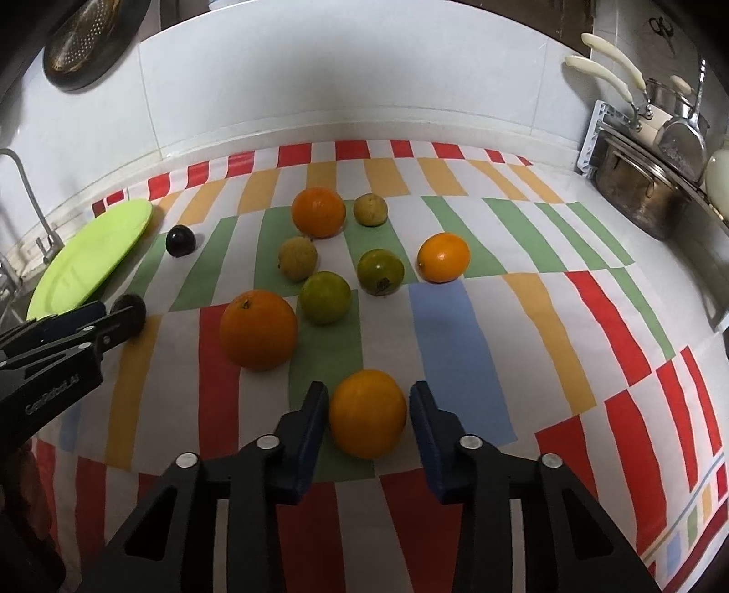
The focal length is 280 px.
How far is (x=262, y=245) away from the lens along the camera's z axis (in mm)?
204

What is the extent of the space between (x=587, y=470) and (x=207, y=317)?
24.4 centimetres

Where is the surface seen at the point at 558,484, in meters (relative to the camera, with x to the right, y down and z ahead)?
(0.051, 0.046, 0.053)

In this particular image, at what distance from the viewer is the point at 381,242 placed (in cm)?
20.7

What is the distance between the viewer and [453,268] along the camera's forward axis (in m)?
0.17

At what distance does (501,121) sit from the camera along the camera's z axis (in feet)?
1.10

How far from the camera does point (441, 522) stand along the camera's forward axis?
9.4cm

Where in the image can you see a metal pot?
(638, 196)

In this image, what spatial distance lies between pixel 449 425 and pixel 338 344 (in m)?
0.08

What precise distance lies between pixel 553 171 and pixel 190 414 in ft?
1.79

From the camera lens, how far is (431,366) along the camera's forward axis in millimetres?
142

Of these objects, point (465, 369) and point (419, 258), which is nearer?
point (465, 369)

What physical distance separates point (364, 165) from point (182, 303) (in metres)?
0.25

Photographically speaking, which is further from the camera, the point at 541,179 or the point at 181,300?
the point at 541,179

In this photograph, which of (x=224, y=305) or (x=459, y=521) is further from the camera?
(x=224, y=305)

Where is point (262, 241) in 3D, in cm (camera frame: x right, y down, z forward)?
(-8.5, -5.7, 20.7)

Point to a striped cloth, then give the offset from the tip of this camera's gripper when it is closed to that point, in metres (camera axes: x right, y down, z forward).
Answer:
(456, 329), offset (0.050, -0.028, 0.029)

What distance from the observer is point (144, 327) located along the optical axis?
0.15m

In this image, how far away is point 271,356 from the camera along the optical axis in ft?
0.42
